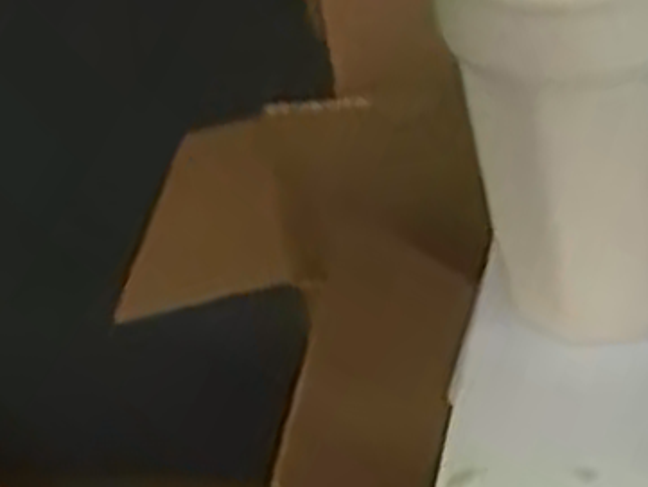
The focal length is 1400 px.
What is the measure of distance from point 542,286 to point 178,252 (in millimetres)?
638

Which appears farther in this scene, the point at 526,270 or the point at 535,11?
the point at 526,270

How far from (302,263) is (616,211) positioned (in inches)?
21.54

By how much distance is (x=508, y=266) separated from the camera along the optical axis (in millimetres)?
458

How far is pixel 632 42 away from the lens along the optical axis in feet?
1.30

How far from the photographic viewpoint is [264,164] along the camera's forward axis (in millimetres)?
1018

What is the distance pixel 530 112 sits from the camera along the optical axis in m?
0.42

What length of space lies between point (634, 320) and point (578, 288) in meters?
0.03

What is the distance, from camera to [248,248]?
1013 mm

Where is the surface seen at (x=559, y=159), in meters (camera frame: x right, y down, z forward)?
(0.072, -0.026, 0.426)

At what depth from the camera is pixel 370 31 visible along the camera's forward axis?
3.998ft

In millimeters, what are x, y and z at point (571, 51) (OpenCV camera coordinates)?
(72, -56, 401)

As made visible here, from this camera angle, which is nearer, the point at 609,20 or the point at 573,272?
the point at 609,20

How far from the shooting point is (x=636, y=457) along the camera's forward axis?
1.404ft

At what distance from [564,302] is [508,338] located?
27 millimetres

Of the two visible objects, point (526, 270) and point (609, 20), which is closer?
point (609, 20)

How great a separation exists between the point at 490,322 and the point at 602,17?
12.4 centimetres

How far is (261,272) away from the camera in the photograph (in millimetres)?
1009

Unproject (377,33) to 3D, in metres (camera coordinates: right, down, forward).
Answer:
(0.047, -0.183, 1.216)

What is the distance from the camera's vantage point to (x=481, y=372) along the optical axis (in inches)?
18.54

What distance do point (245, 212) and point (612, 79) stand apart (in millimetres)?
631
